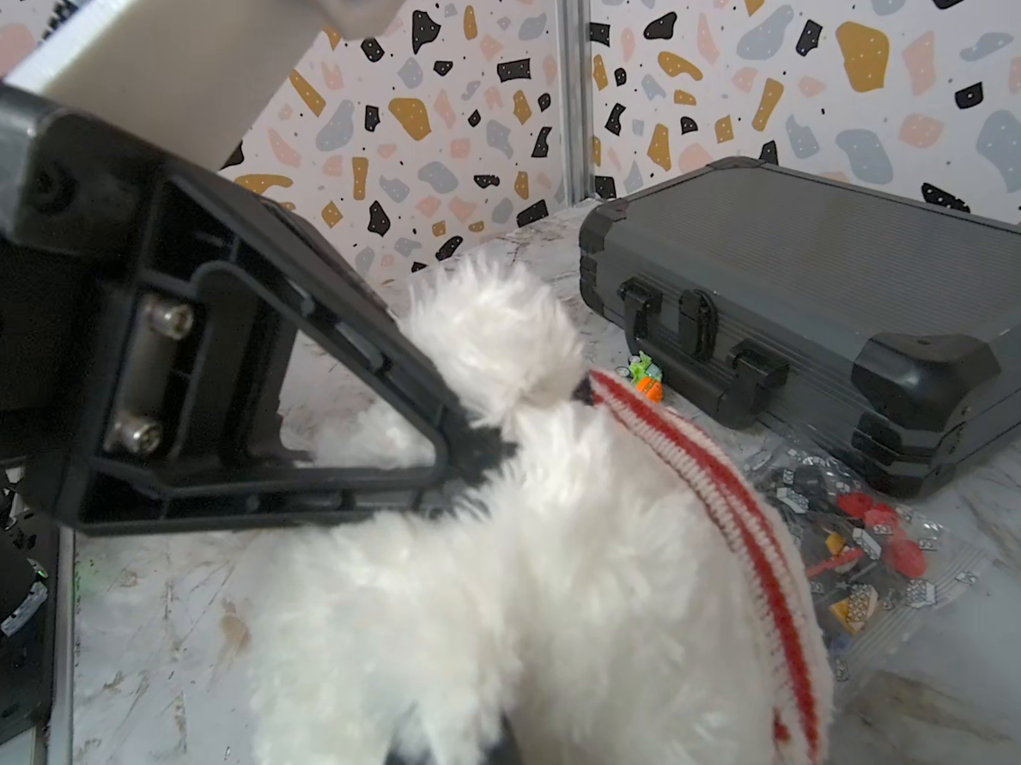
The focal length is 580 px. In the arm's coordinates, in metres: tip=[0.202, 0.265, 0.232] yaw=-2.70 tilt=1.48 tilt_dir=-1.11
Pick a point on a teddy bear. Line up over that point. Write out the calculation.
Teddy bear: at (578, 604)
Going straight down, the gripper lands at: (446, 702)
Error right in the image ~ 0.023 m
Error up in the image ~ 0.001 m
Image right, in the arm's axes = (cos(yaw), sin(yaw)) = (cos(-2.70), sin(-2.70)) = (-0.904, -0.427)
Image up, in the arm's axes = (-sin(yaw), cos(yaw)) = (0.427, -0.904)
Move = error right * image right + error up * image up = 0.023 * (-0.904, -0.427) + 0.001 * (0.427, -0.904) = (-0.020, -0.011) m
Goal = tip + move = (0.202, 0.265) + (-0.020, -0.011) = (0.182, 0.254) m
Distance to move = sqrt((-0.020)**2 + (-0.011)**2) = 0.023 m
Lined up already (within 0.02 m)? 0.023 >= 0.02, so no
